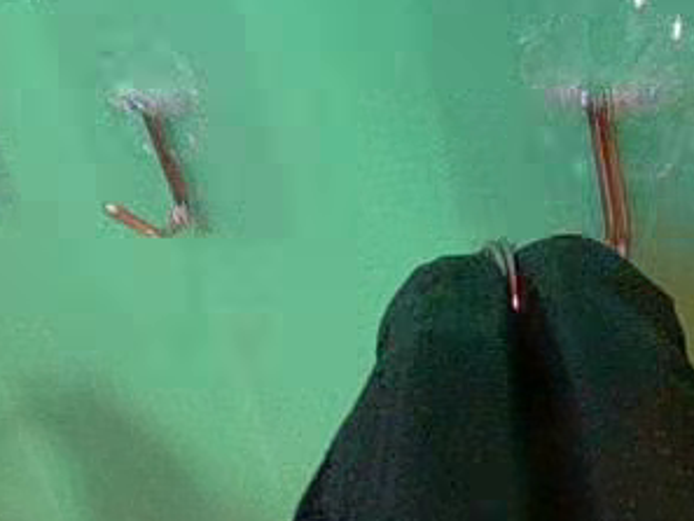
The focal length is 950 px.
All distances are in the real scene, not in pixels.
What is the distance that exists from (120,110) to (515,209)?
7.9 centimetres

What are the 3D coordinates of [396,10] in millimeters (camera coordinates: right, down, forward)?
(7, -33, 123)

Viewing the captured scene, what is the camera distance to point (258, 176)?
0.517ft

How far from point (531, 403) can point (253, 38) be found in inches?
3.38

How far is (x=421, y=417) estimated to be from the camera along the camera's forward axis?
0.230 feet

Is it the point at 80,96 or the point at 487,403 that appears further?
the point at 80,96

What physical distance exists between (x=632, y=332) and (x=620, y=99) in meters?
0.041

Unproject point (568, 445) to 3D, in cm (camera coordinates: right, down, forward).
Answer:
(1.6, 1.3, 6.7)

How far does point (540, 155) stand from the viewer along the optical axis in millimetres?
120

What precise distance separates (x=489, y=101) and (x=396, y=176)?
0.072ft

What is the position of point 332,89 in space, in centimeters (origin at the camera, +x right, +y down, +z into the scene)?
(-0.2, -2.5, 13.7)

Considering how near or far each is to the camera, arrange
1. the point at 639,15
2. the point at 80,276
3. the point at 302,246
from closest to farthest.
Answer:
the point at 639,15 → the point at 302,246 → the point at 80,276

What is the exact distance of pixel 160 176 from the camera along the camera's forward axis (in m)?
0.174

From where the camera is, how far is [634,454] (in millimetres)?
63

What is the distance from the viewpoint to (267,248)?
165mm

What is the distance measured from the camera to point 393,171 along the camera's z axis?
13.8 cm

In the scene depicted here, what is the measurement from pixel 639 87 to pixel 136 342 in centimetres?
13.6

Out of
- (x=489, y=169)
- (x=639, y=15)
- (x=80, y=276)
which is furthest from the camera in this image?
(x=80, y=276)

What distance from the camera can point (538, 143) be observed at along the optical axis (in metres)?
0.120

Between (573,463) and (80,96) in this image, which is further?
(80,96)

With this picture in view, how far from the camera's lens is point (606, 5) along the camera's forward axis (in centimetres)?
10.4

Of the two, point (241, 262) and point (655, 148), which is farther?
point (241, 262)

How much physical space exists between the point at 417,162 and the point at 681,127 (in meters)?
0.040
